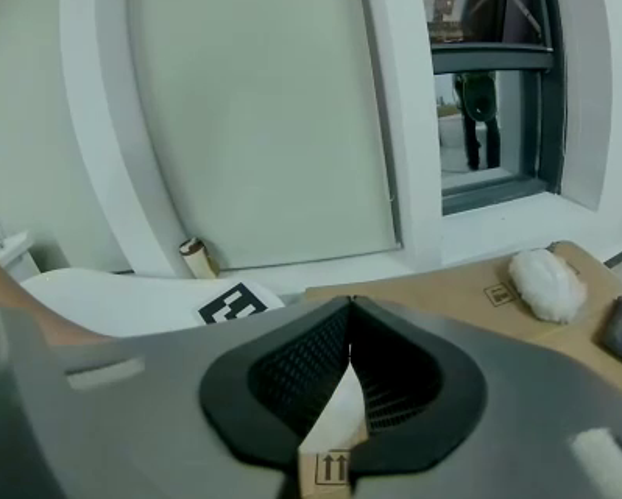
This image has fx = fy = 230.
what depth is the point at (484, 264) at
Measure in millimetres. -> approx. 487 mm
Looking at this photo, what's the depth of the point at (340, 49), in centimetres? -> approx. 51.7 cm
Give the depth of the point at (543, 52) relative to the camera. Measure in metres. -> approx. 0.432 m
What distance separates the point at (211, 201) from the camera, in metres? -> approx. 0.818 m
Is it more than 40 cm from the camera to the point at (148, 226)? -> yes
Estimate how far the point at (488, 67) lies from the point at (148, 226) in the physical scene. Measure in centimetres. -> approx. 134.5 cm
